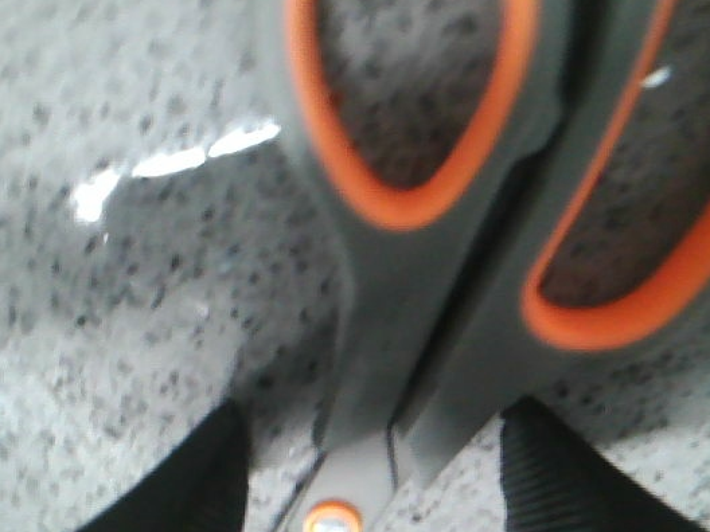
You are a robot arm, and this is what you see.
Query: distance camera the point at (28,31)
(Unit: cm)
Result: Approximately 10.1 centimeters.
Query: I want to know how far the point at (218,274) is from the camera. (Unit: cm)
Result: Roughly 11.7 centimeters.
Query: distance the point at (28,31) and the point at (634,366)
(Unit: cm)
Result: It comes to 11.4 centimeters.
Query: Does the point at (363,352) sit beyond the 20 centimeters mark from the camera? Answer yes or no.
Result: No.
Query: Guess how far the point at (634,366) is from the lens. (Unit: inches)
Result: Depth: 4.7 inches.
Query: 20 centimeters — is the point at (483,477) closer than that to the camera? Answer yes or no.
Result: Yes.
